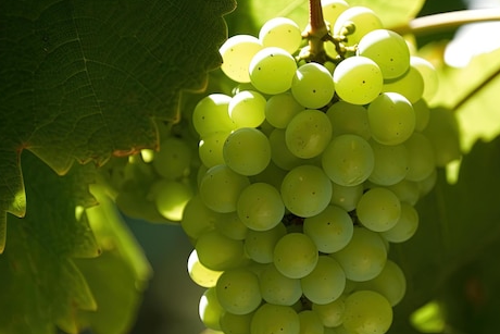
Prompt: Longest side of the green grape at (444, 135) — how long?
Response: 1.7 cm.

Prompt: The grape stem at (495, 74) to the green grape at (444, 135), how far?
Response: 5.1 cm.

